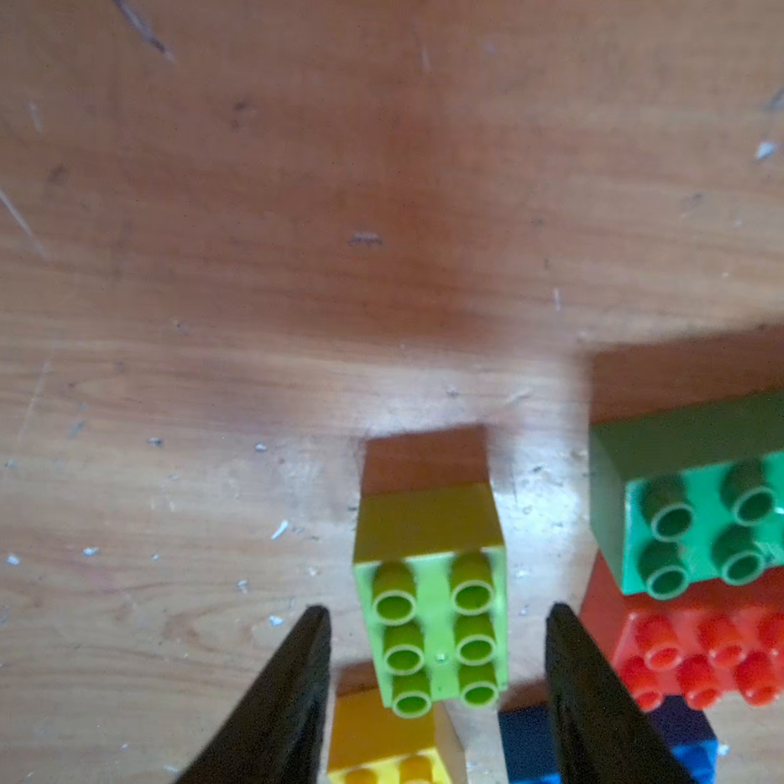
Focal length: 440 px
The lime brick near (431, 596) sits 0.3 in from the gripper's fingertips.
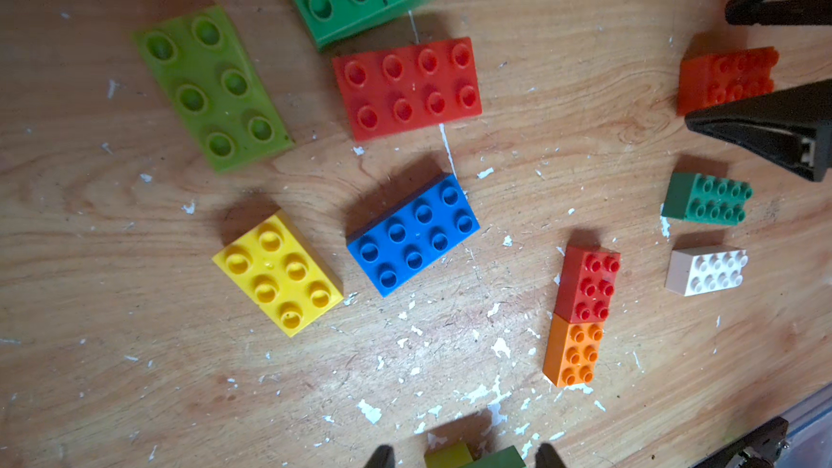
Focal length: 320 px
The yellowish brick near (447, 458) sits 6.1 in from the gripper's fingertips.
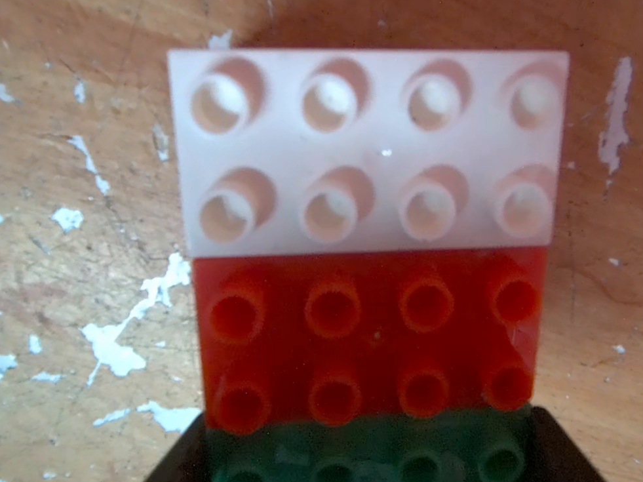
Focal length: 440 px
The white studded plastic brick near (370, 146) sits 2.4 in from the gripper's fingertips.
